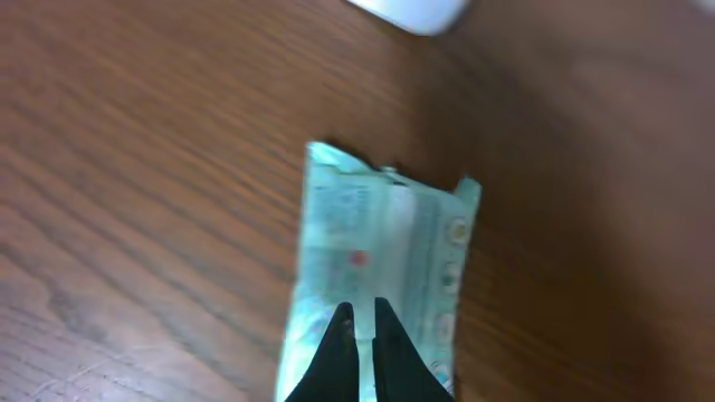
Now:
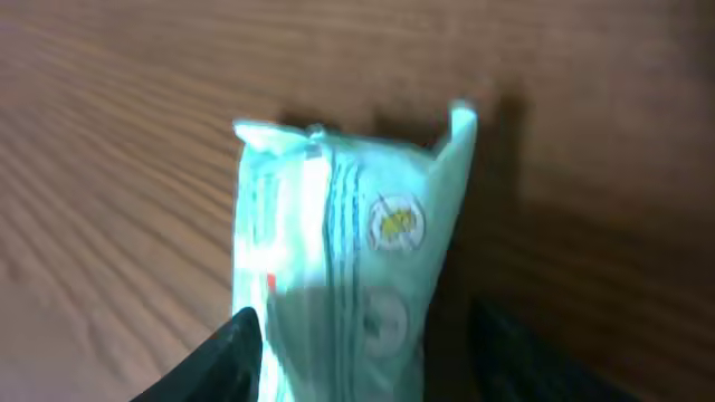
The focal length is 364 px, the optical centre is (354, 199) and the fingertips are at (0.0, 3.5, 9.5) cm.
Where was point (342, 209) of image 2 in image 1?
[425, 219]
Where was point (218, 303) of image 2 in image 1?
[247, 273]
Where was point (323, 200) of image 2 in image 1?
[413, 212]
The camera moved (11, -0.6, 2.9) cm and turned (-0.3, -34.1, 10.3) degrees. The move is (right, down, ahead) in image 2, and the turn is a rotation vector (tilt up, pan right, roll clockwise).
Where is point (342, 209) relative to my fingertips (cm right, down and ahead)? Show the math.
In image 1: (425, 219)
Lens distortion: small
With the camera's turn undone = (425, 219) rotated by (0.3, 34.1, -10.3) degrees = (722, 181)
Parallax in x = 722 − 342 = 380 px
Pixels from centre = 722 − 354 = 368 px
Depth = (focal length × move right − pixels from centre × move ahead) ÷ parallax = (364 × 11 − 368 × 2.9) ÷ 380 = (4004 − 1067.2) ÷ 380 = 2936.8 ÷ 380 = 7.7 cm
Right of the camera = (x − centre x) × depth ÷ focal length = (342 − 354) × 7.7 ÷ 364 = -0.3 cm
Down from the camera = (y − centre y) × depth ÷ focal length = (209 − 199) × 7.7 ÷ 364 = 0.2 cm
Offset = (right, down, depth) − fingertips = (-0.3, 0.2, 7.7) − (0.0, 3.5, 9.5) = (-0.3, -3.3, -1.8) cm
Between the fingers? no
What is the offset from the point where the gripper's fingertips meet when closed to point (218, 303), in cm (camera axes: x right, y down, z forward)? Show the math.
In image 1: (247, 273)
Lens distortion: small
With the camera's turn undone = (247, 273) rotated by (0.3, 34.1, -10.3) degrees = (485, 270)
Parallax in x = 485 − 218 = 267 px
Pixels from centre = 485 − 354 = 131 px
Depth = (focal length × move right − pixels from centre × move ahead) ÷ parallax = (364 × 11 − 131 × 2.9) ÷ 267 = (4004 − 379.9) ÷ 267 = 3624.1 ÷ 267 = 13.6 cm
Right of the camera = (x − centre x) × depth ÷ focal length = (218 − 354) × 13.6 ÷ 364 = -5.1 cm
Down from the camera = (y − centre y) × depth ÷ focal length = (303 − 199) × 13.6 ÷ 364 = 3.9 cm
Offset = (right, down, depth) − fingertips = (-5.1, 3.9, 13.6) − (0.0, 3.5, 9.5) = (-5.1, 0.4, 4.1) cm
Between the fingers? no
